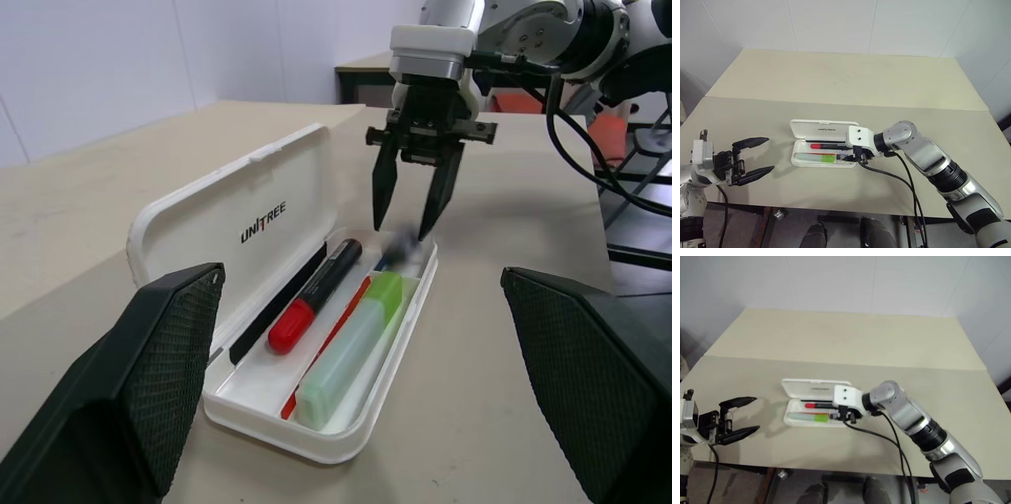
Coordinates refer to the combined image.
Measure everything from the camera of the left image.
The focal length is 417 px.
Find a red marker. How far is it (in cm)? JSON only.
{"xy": [316, 295], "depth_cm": 26.7}
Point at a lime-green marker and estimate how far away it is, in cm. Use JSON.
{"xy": [356, 340], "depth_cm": 22.2}
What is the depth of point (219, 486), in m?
0.176
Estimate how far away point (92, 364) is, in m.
0.061
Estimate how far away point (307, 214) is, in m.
0.313
